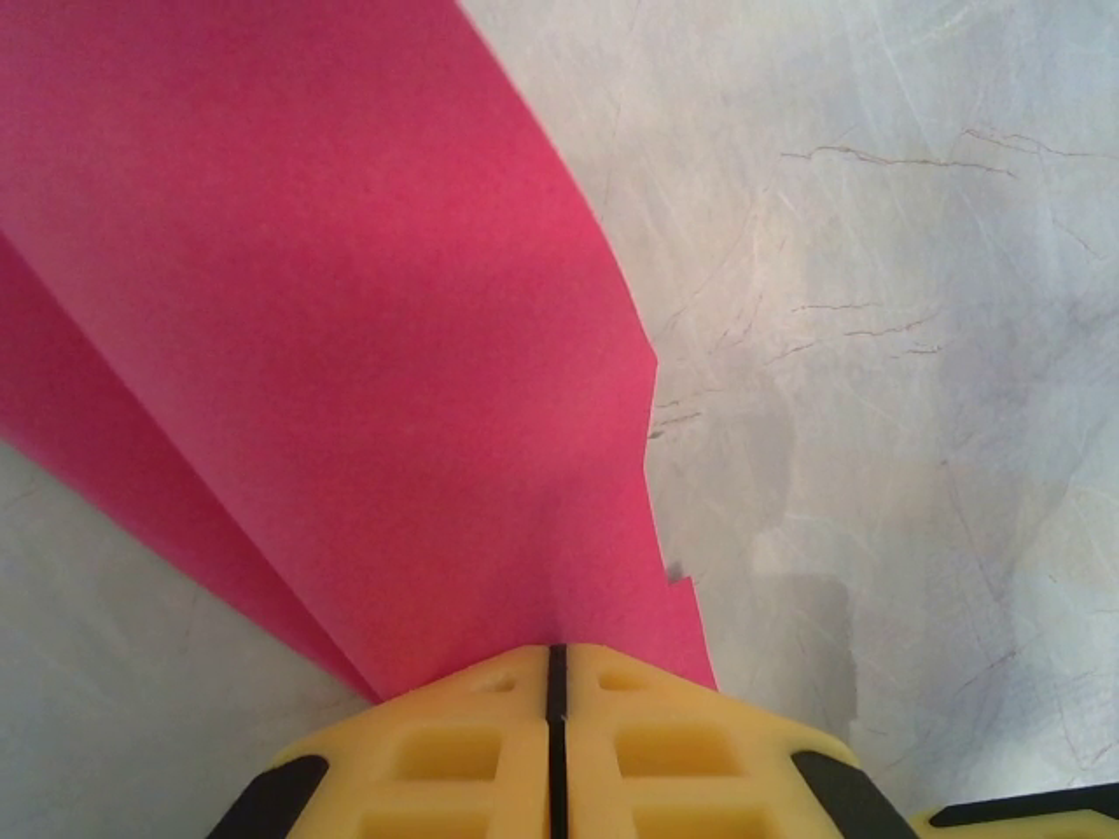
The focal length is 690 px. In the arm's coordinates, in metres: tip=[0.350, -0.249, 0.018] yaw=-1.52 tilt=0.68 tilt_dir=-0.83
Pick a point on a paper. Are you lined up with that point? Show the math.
Paper: pixel (350, 350)
Going straight down, the gripper lands at: (552, 679)
Gap right in the image ≈ -0.027 m
Gap up in the image ≈ 0.043 m
Image right, in the arm's axes = (cos(yaw), sin(yaw)) = (cos(-1.52), sin(-1.52)) = (0.051, -0.999)
Image up, in the arm's axes = (-sin(yaw), cos(yaw)) = (0.999, 0.051)
Move = gap right × image right + gap up × image up = -0.027 × (0.051, -0.999) + 0.043 × (0.999, 0.051) = (0.042, 0.029) m
New position = tip + move = (0.350, -0.249) + (0.042, 0.029) = (0.392, -0.220) m
Length of the move = √(0.042² + 0.029²) = 0.051 m
Lined up (within 0.02 m)? 0.051 ≥ 0.02, so no
